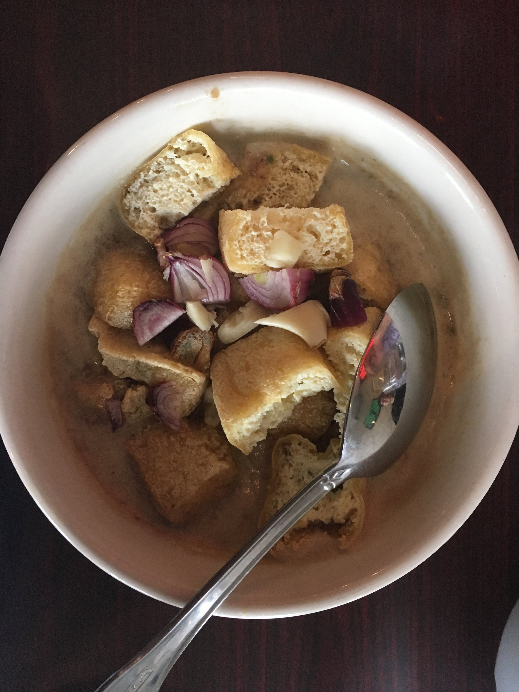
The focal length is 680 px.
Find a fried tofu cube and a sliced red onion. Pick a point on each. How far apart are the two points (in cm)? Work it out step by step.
Fried tofu cube: pixel (294, 222), depth ~ 21.6 cm
Sliced red onion: pixel (278, 287), depth ~ 21.9 cm
Difference across the image ~ 2.1 cm
Depth difference = 21.9 - 21.6 = 0.3 cm
Straight-line distance = sqrt(difference across the image**2 + depth difference**2) = sqrt(2.1**2 + 0.3**2) = 2.1 cm
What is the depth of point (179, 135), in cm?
21.7
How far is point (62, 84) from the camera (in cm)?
23.7
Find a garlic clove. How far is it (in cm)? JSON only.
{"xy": [301, 322], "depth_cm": 21.6}
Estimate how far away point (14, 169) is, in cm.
23.5
